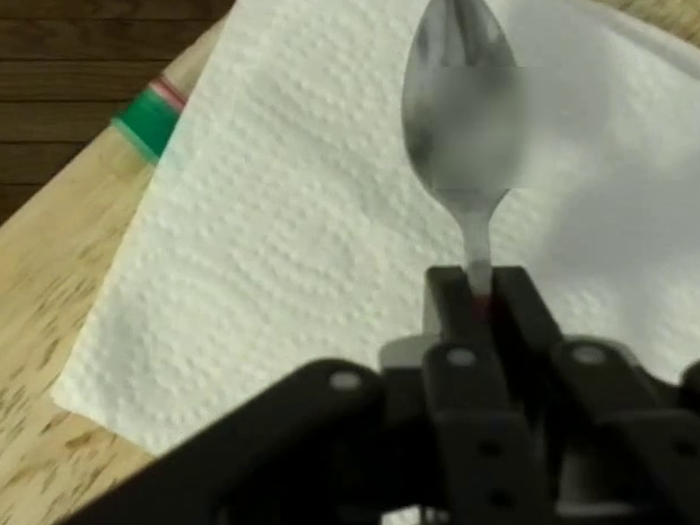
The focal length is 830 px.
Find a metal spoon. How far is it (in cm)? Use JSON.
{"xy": [464, 122], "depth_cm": 17.1}
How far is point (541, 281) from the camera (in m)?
0.201
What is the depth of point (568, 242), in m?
0.204
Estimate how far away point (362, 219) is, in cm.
19.9
